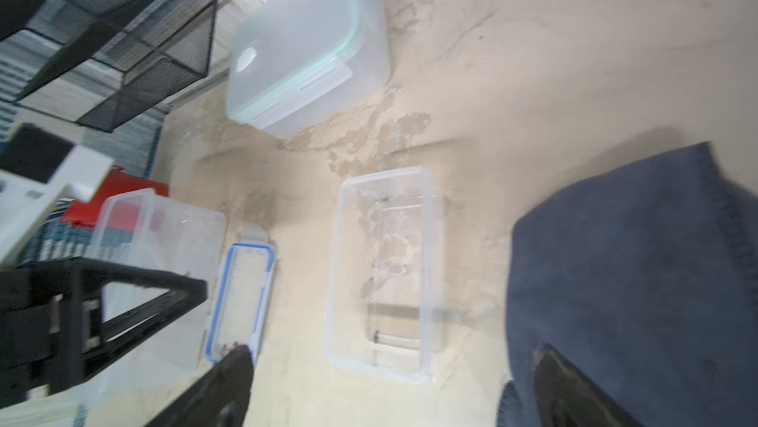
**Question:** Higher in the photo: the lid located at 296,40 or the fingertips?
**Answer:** The lid located at 296,40.

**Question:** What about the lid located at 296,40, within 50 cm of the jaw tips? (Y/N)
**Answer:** Y.

